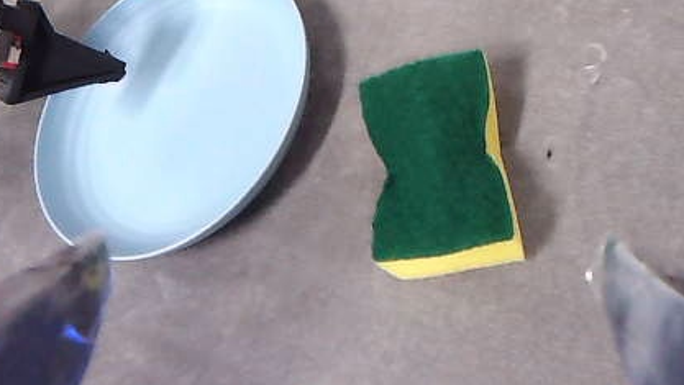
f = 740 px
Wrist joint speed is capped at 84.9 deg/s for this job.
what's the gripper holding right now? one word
Nothing
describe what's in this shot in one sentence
A light blue dish and a green and yellow sponge sit on a grey surface, with gripper fingers at the lower corners and a black pointed part at the upper left.
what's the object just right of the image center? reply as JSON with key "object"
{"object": "sponge"}
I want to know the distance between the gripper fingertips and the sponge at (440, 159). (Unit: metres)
It measures 0.216 m.
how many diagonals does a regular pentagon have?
A regular pentagon has five diagonals.
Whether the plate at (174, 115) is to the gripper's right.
no
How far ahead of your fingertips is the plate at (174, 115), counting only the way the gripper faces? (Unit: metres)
0.325 m ahead.
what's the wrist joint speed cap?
84.9 deg/s
